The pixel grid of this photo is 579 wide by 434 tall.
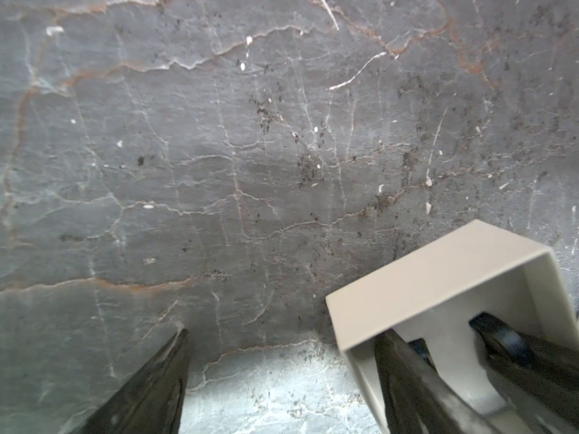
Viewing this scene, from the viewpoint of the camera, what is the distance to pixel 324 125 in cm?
10.5

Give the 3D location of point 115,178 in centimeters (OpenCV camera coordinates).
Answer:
(-6.2, -1.3, 8.4)

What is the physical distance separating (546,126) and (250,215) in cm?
18.2

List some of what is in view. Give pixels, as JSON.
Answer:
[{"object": "box wall", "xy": [422, 277]}]

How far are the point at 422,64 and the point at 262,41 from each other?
0.256 ft

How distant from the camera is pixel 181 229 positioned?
0.093m

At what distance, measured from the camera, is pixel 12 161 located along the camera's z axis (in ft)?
0.247

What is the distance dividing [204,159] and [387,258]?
0.311ft

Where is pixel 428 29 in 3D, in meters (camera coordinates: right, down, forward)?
(0.067, -0.085, 0.115)

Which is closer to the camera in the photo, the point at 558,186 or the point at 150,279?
the point at 150,279

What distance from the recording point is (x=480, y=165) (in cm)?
13.4

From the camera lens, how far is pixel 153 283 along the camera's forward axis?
9.2cm

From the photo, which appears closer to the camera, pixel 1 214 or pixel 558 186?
pixel 1 214

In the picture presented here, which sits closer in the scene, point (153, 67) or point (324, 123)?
point (153, 67)

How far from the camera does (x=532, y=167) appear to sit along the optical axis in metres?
0.146

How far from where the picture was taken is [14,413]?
0.083 meters

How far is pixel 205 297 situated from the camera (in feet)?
0.322

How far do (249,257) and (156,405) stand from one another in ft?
0.170
